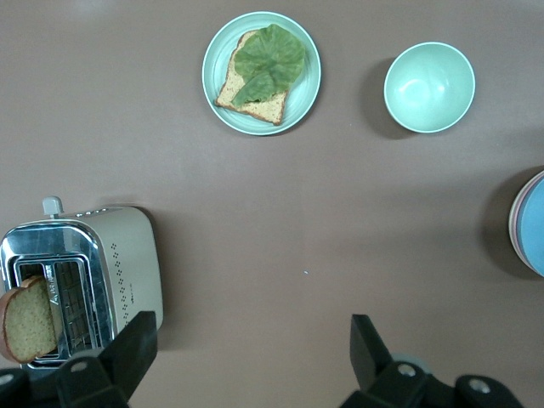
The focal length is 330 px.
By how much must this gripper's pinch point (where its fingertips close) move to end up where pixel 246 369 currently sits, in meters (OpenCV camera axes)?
(-0.043, 0.250, 0.468)

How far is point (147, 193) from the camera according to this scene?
0.608 meters

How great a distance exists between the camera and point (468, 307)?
58.5cm

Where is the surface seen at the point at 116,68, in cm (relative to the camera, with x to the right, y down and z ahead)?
(-28.5, -25.0, 58.6)

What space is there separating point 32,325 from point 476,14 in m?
0.816

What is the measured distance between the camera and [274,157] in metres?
0.583

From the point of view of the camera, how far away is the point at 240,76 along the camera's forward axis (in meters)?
0.549

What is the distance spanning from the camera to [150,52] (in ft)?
1.898

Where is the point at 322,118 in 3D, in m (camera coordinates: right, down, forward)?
(0.083, -0.154, 0.569)

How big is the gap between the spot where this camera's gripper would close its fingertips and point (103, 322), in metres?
0.384

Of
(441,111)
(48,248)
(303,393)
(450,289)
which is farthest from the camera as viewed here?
(303,393)

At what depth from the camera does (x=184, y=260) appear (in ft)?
2.024

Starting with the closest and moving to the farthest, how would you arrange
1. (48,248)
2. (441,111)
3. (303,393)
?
(48,248), (441,111), (303,393)

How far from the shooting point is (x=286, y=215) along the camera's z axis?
1.943 ft

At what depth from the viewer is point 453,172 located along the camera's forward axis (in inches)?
22.10

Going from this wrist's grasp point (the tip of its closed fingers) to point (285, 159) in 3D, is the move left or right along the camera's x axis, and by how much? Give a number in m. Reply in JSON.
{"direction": "right", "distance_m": 0.029}

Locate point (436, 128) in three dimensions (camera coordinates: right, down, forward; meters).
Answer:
(0.259, -0.126, 0.525)

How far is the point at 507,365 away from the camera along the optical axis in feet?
1.937

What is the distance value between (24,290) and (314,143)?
48.3 cm

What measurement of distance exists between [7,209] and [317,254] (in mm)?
602

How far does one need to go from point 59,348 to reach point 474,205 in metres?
0.696

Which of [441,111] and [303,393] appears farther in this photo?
[303,393]

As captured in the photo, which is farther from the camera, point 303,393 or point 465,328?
point 303,393

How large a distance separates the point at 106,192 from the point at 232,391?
45.3cm

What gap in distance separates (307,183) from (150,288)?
32.9cm

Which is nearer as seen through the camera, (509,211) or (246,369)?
(509,211)

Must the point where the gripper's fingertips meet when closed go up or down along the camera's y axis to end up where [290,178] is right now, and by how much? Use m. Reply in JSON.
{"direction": "up", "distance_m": 0.113}
